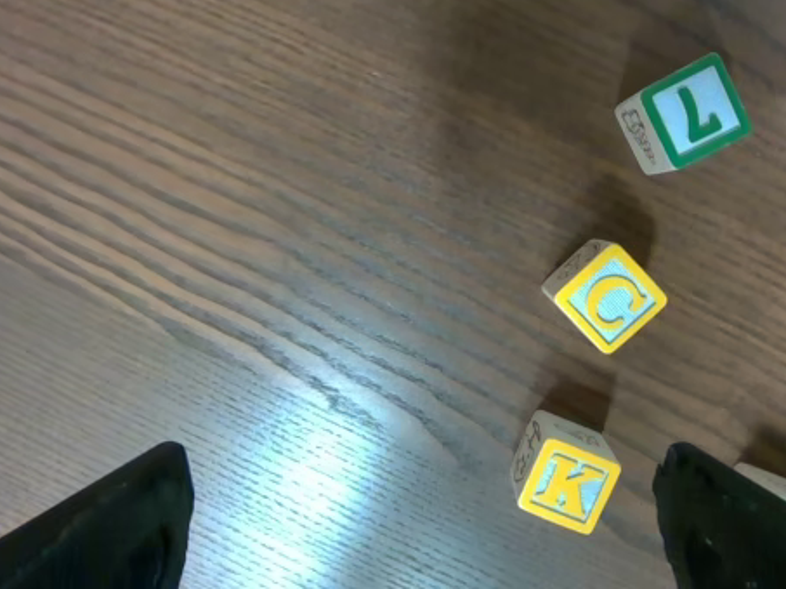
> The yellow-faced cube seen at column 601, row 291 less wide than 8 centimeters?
yes
